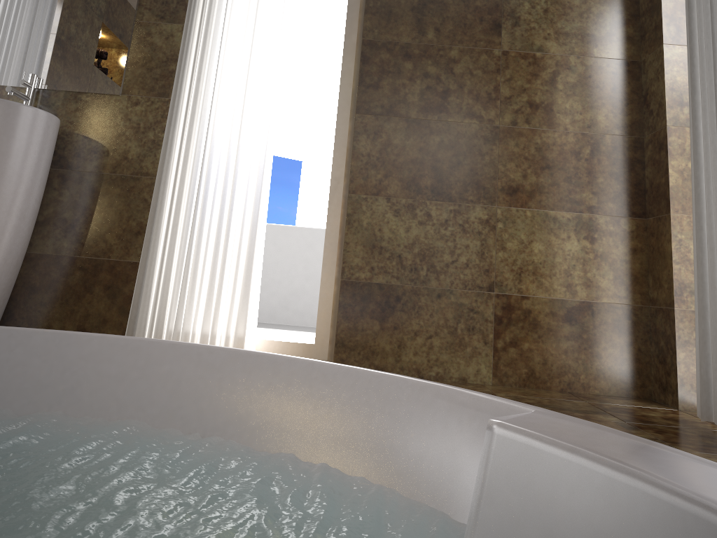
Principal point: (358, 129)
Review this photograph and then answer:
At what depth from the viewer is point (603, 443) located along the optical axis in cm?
63

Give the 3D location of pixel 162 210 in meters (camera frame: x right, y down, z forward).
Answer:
(-0.82, 0.34, 2.52)

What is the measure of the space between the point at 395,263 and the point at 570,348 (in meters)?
0.77

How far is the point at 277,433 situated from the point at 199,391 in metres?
0.18

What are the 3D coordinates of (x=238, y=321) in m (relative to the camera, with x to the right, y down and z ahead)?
(-0.48, 0.76, 2.40)

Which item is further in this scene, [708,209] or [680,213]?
[680,213]

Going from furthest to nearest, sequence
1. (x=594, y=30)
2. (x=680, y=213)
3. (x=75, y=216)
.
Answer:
1. (x=594, y=30)
2. (x=75, y=216)
3. (x=680, y=213)

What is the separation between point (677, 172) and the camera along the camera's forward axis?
94.9 inches

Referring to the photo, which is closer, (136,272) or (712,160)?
(712,160)

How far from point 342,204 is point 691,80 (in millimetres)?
1470

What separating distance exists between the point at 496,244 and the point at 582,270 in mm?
366

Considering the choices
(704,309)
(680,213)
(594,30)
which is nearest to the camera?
(704,309)

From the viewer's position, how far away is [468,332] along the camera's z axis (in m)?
2.45

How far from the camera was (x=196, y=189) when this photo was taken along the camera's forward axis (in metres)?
2.58

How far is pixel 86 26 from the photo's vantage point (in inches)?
109

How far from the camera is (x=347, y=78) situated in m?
2.83

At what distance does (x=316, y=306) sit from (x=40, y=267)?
2767mm

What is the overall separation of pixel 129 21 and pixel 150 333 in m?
1.37

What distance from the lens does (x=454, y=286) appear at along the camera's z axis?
2.50 m

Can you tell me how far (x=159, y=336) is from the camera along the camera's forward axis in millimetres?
2387

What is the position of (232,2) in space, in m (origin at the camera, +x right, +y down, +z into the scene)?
(-0.58, -0.58, 2.77)

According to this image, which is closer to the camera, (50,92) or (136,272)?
(136,272)

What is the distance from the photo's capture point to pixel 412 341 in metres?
2.44
